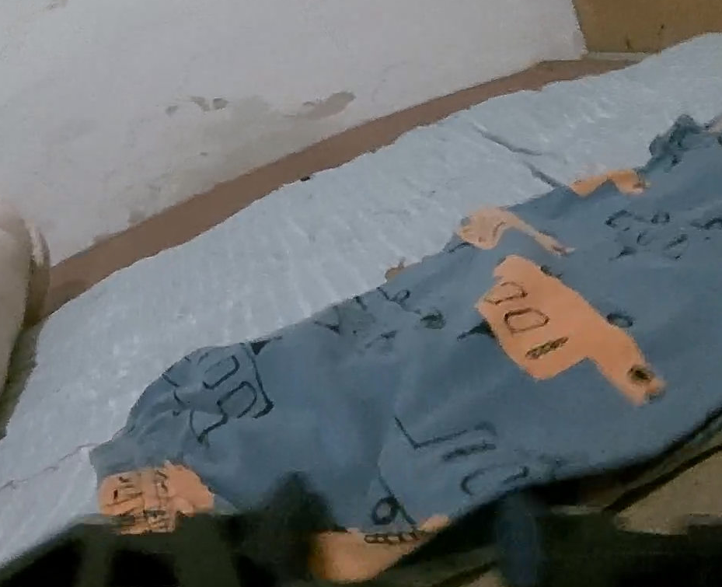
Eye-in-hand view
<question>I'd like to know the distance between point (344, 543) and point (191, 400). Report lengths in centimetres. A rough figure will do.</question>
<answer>Approx. 9 cm</answer>
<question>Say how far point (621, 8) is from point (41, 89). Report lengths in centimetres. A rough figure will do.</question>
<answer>Approx. 159 cm</answer>
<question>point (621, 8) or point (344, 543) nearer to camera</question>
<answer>Point (344, 543)</answer>
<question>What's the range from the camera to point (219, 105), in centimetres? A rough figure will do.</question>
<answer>Approx. 148 cm</answer>
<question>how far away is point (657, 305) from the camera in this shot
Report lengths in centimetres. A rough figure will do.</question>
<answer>Approx. 20 cm</answer>
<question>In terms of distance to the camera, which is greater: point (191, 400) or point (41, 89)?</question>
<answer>Point (41, 89)</answer>
